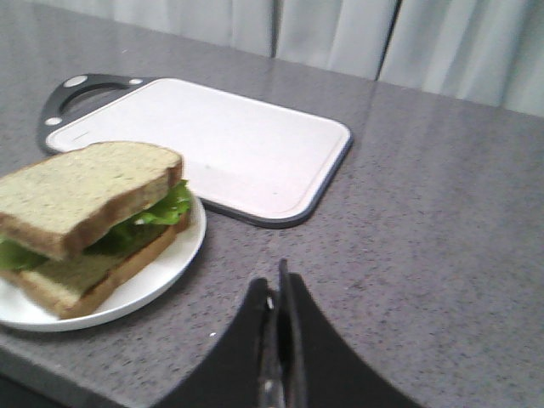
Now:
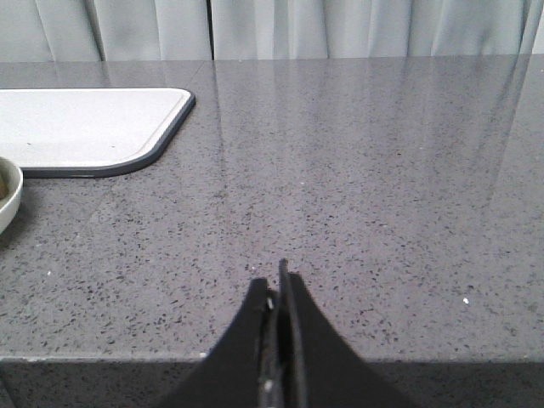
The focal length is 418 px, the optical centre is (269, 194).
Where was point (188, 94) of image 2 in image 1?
[347, 134]
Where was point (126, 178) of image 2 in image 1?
[281, 234]
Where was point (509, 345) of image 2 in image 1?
out of view
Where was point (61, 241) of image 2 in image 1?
[223, 299]
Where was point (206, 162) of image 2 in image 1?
[352, 236]
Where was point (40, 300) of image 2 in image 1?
hidden
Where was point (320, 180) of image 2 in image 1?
[460, 300]
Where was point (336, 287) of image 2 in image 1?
out of view
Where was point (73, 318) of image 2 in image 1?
hidden
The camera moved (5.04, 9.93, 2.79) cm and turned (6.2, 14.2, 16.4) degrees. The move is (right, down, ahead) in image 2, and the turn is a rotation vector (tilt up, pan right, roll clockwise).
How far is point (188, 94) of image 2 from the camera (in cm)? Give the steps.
Match in image 1: (347, 134)
Lens distortion: small
Without the rotation = (347, 134) rotated by (-6.2, -14.2, -16.4) degrees = (230, 175)
Shift in y = 175 - 94 = 81 px
Pixels from centre = 175 - 194 = -19 px
Depth = (focal length * move down - pixels from centre * move ahead) / shift = (418 * 9.93 - (-19) * 2.79) / 81 = (4150.74 - (-53.01)) / 81 = 4203.75 / 81 = 51.9 cm
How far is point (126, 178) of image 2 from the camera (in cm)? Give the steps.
Match in image 1: (281, 234)
Lens distortion: small
Without the rotation = (281, 234) rotated by (-6.2, -14.2, -16.4) degrees = (195, 291)
Shift in y = 291 - 178 = 113 px
Pixels from centre = 291 - 194 = 97 px
Depth = (focal length * move down - pixels from centre * move ahead) / shift = (418 * 9.93 - 97 * 2.79) / 113 = (4150.74 - 270.63) / 113 = 3880.11 / 113 = 34.3 cm
